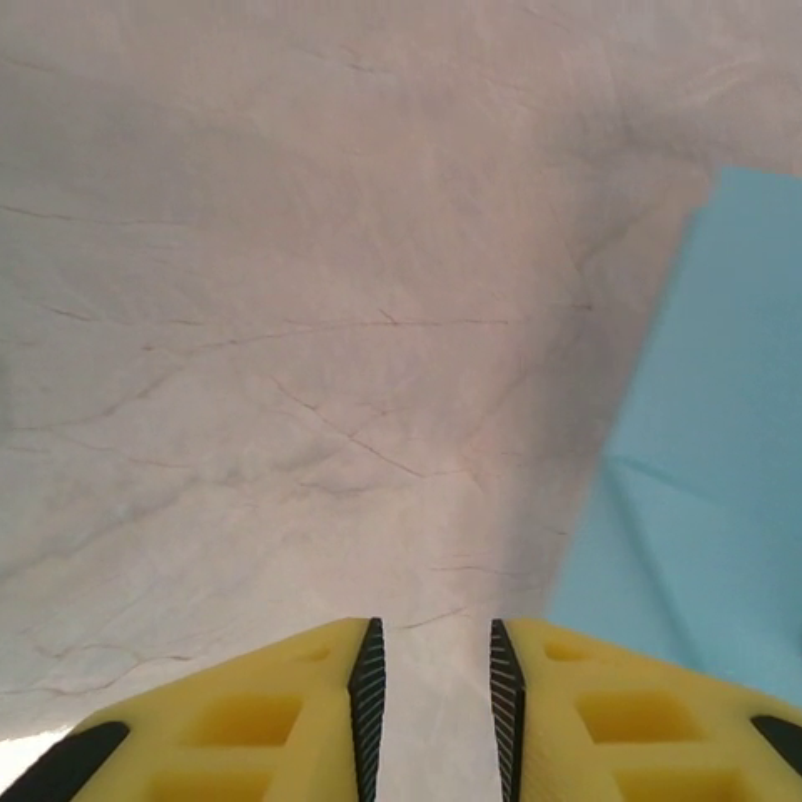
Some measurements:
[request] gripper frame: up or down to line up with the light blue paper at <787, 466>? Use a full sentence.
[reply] For pointing at the light blue paper at <787, 466>, the required vertical shift in gripper coordinates is down.
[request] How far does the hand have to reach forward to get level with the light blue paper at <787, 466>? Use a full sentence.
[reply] Depth-wise, along the approach, the light blue paper at <787, 466> lies in front of the fingers by 3.7 in.
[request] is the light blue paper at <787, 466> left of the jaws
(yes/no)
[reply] no
